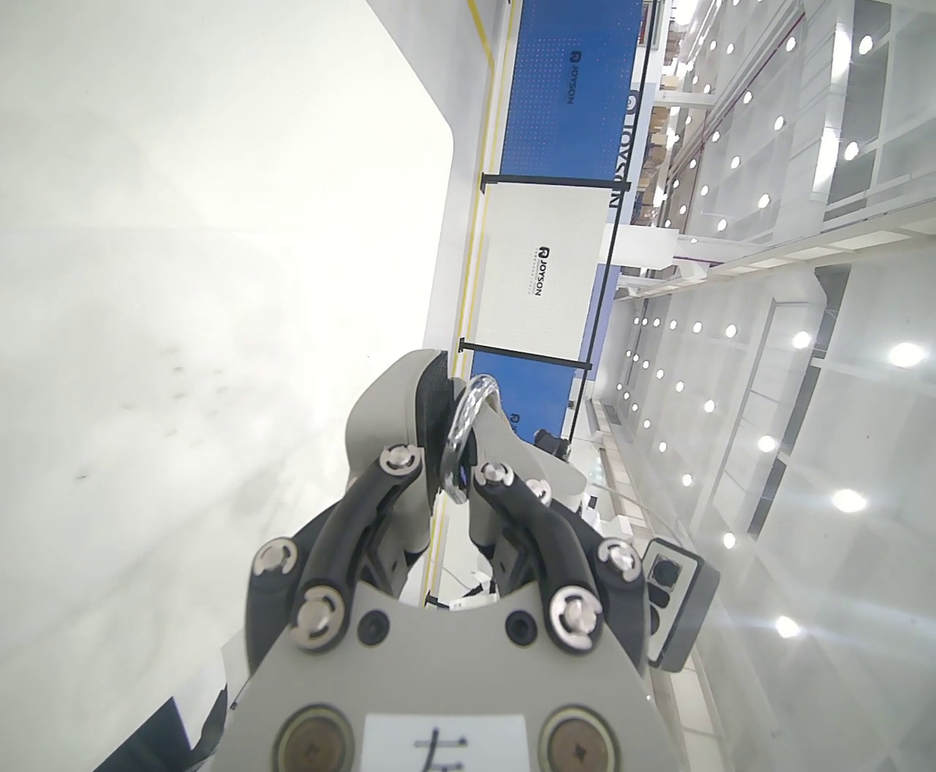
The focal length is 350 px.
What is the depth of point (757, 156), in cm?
695.1
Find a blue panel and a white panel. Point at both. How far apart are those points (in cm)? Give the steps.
Blue panel: pixel (566, 86), depth ≈ 251.0 cm
White panel: pixel (543, 275), depth ≈ 293.6 cm
Difference in the image plane ≈ 132.4 cm
Depth difference = 293.6 - 251.0 = 42.6 cm
Straight-line distance = √(difference in the image plane² + depth difference²) = √(132.4² + 42.6²) = 139.1 cm
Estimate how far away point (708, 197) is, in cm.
836.1
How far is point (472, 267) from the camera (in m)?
3.112
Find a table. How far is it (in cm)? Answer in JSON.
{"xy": [218, 218], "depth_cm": 21.6}
